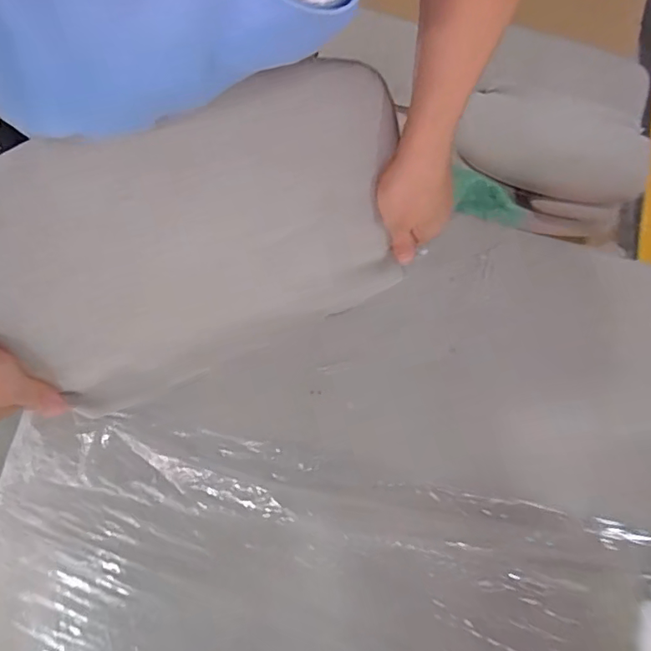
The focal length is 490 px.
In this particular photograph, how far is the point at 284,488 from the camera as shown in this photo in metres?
0.50

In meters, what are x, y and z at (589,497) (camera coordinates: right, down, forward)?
(0.264, 0.168, 0.520)

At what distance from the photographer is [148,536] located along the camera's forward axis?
48.3 centimetres

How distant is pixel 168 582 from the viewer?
47.8 cm

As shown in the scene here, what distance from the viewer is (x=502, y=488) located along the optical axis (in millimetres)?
505

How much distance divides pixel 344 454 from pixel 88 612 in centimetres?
27.0

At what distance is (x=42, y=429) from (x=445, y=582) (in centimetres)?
41.4

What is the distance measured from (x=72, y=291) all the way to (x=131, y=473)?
0.18 meters

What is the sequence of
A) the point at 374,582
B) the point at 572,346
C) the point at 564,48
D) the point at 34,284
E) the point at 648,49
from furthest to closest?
1. the point at 648,49
2. the point at 564,48
3. the point at 572,346
4. the point at 374,582
5. the point at 34,284

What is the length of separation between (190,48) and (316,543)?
0.43 meters

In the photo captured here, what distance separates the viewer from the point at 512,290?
54.1 cm

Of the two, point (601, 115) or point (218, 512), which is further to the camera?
point (601, 115)

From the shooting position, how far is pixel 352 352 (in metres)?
0.53

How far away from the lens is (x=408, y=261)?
1.766 feet

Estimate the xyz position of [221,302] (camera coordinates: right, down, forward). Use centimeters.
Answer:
(-11.1, -2.6, 51.9)

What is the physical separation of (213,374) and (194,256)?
124 millimetres

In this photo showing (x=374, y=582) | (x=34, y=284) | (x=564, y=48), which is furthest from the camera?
(x=564, y=48)

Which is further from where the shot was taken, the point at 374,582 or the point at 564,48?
the point at 564,48

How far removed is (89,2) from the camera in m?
0.20

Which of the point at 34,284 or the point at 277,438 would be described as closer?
the point at 34,284

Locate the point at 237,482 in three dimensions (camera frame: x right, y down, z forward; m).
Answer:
(-0.086, 0.149, 0.496)

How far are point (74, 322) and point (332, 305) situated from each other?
0.833ft

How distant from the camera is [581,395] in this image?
530mm
